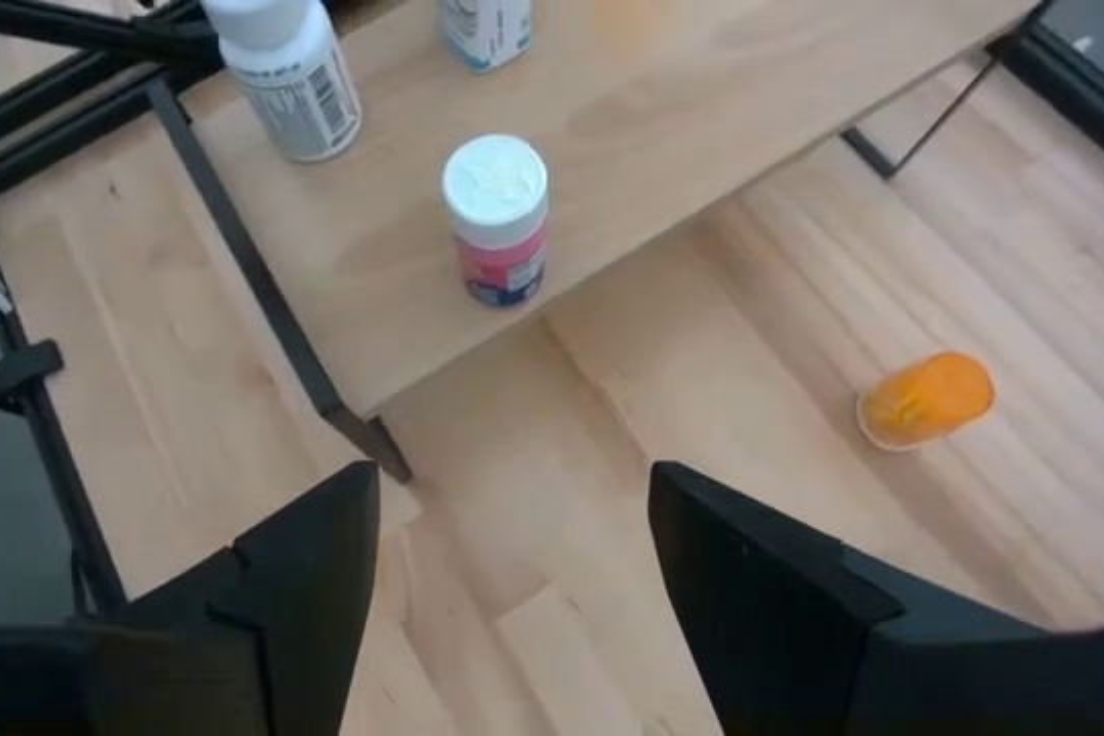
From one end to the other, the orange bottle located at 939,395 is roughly 75 mm.
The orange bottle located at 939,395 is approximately 41 mm in width.
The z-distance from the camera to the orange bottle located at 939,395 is 350 mm.
